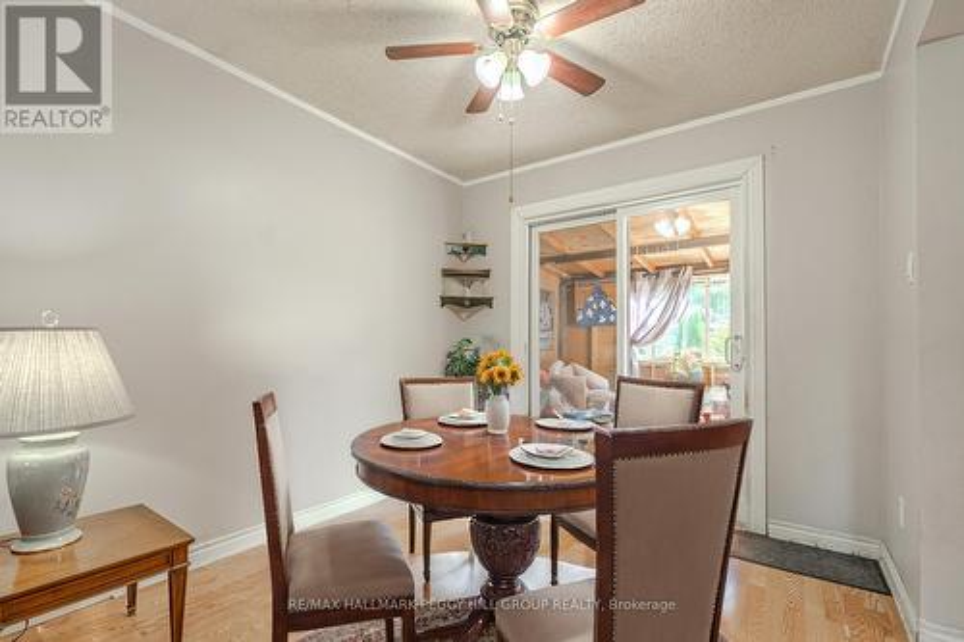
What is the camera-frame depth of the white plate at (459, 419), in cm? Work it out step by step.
Opposite edges: (437, 421), (486, 419)
Physical size across the view ≈ 22.5 cm
Size in the image = √((486 - 437)² + (421 - 419)²) = 49 px
Focal length ≈ 470 px
Distance = focal length · physical size / size in the image = 470 · 22.5 / 49 = 215.8 cm
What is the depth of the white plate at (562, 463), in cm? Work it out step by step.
Opposite edges: (508, 457), (594, 461)
Physical size across the view ≈ 26.7 cm
Size in the image = √((594 - 508)² + (461 - 457)²) = 86 px
Distance = focal length · physical size / size in the image = 470 · 26.7 / 86 = 145.9 cm
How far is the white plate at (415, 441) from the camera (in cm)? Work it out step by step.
Opposite edges: (380, 438), (443, 440)
Physical size across the view ≈ 23.4 cm
Size in the image = √((443 - 380)² + (440 - 438)²) = 63 px
Distance = focal length · physical size / size in the image = 470 · 23.4 / 63 = 174.6 cm
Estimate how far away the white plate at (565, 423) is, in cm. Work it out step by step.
Opposite edges: (534, 422), (595, 427)
Physical size across the view ≈ 27.7 cm
Size in the image = √((595 - 534)² + (427 - 422)²) = 61 px
Distance = focal length · physical size / size in the image = 470 · 27.7 / 61 = 213.4 cm
